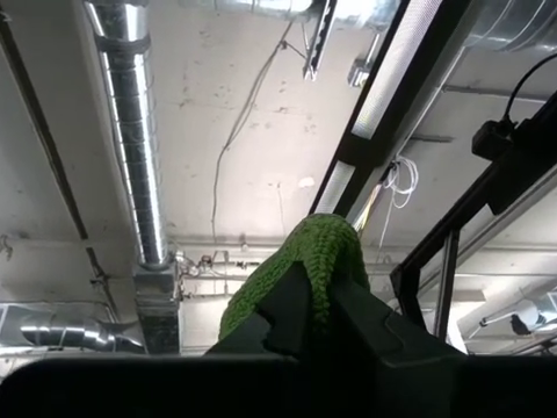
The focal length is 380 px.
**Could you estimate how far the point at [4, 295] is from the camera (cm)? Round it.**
317

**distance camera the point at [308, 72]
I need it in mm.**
1355

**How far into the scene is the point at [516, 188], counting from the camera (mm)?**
569

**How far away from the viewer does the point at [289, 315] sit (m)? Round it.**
0.07

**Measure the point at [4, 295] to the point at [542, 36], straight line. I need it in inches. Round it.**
158

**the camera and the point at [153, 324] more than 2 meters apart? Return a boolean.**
true

